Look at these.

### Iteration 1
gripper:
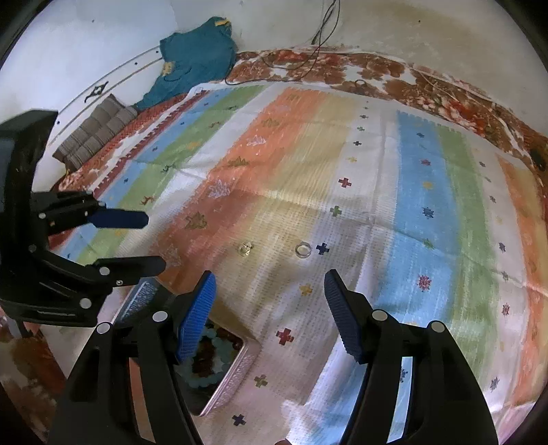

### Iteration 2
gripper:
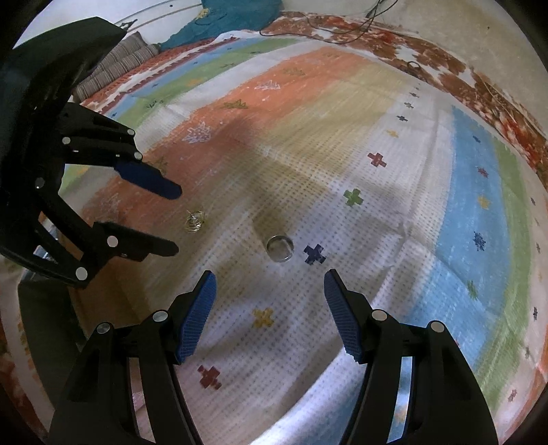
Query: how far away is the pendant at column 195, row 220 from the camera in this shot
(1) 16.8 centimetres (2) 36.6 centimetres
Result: 1
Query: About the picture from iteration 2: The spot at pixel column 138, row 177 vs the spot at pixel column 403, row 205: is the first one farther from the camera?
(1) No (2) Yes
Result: 1
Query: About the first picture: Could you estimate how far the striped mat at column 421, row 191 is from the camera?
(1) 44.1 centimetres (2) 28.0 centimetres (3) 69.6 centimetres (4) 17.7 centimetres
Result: 2
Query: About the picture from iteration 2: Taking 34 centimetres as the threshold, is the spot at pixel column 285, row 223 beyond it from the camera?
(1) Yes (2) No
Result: 2
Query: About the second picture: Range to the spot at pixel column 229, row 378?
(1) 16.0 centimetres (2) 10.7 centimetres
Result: 2
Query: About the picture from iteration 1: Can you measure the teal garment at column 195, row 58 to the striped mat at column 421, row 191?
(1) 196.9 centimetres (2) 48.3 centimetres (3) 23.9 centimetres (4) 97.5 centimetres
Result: 4
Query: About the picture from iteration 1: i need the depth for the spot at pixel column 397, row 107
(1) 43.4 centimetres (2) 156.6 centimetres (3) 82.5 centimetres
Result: 1
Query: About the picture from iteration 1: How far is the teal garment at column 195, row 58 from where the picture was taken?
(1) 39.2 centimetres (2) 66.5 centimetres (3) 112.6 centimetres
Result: 2
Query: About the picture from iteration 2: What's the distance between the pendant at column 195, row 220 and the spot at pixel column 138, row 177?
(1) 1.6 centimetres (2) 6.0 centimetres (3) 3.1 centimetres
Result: 2
